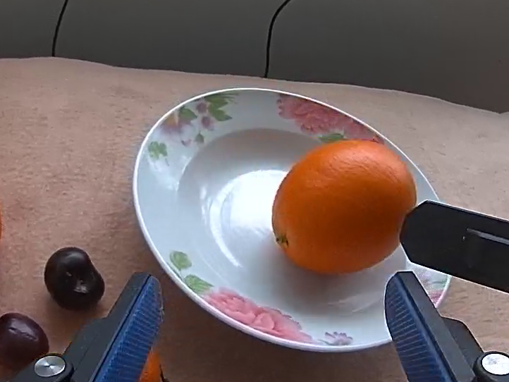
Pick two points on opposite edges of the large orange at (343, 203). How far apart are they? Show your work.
Actual size ≈ 6.6 cm
Opposite edges: (314, 270), (371, 141)
Size in the image = sqrt((371 - 314)^2 + (270 - 141)^2) = 141 px
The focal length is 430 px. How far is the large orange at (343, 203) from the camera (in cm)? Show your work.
Distance = focal length * actual size / size in the image = 430 * 6.6 / 141 = 20.1 cm
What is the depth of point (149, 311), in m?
0.107
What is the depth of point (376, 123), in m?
0.359
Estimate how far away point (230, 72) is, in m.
0.496
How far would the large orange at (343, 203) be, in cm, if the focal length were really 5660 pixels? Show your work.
Distance = focal length * actual size / size in the image = 5660 * 6.6 / 141 = 264.9 cm
